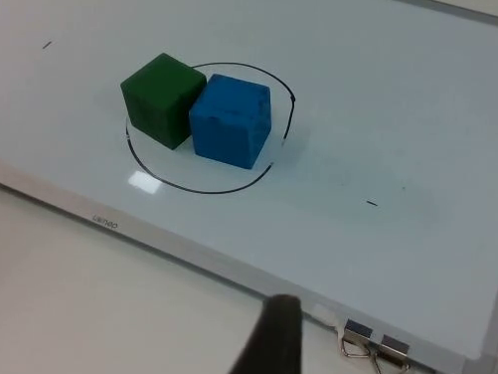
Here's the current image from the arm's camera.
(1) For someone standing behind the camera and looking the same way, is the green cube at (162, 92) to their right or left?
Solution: Left.
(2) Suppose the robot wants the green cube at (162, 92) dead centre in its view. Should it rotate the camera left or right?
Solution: Left.
